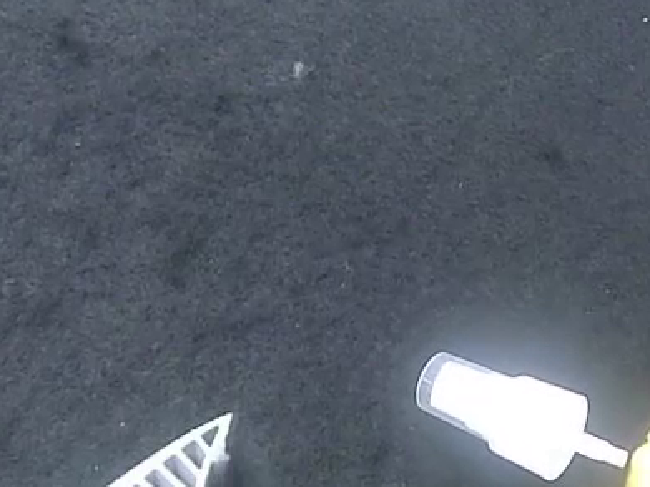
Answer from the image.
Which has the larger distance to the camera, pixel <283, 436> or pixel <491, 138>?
Pixel <491, 138>.
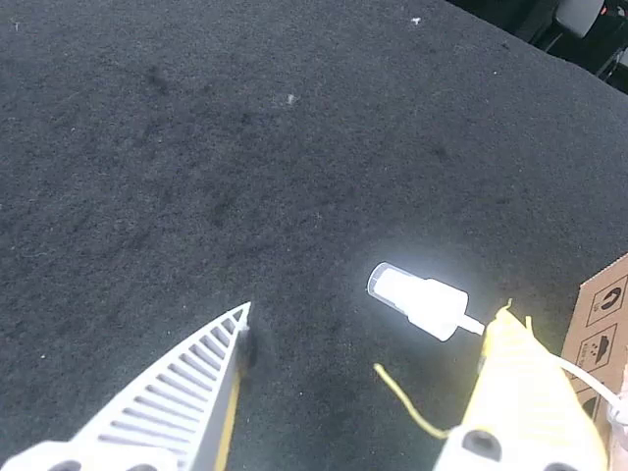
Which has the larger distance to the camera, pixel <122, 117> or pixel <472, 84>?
Pixel <472, 84>.
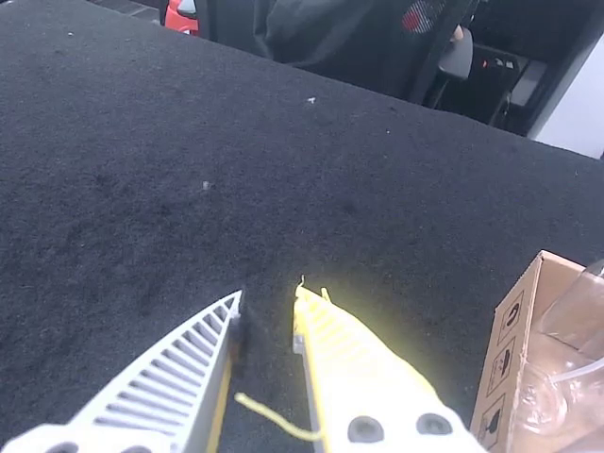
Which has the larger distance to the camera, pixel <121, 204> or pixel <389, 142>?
Pixel <389, 142>.
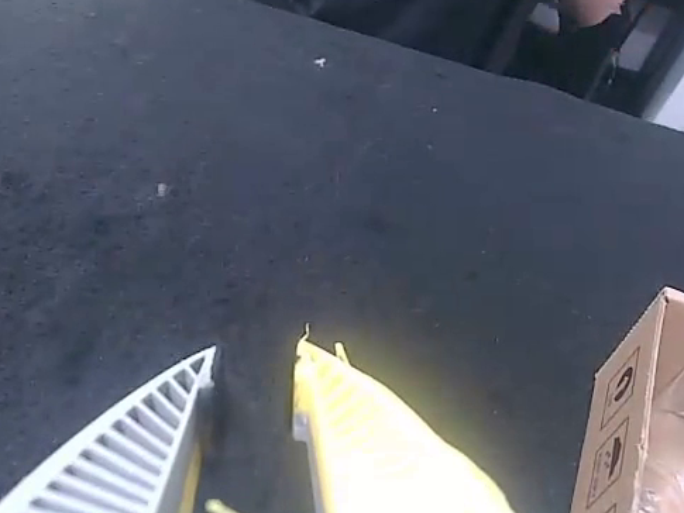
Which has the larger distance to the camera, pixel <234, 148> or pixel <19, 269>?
Pixel <234, 148>.
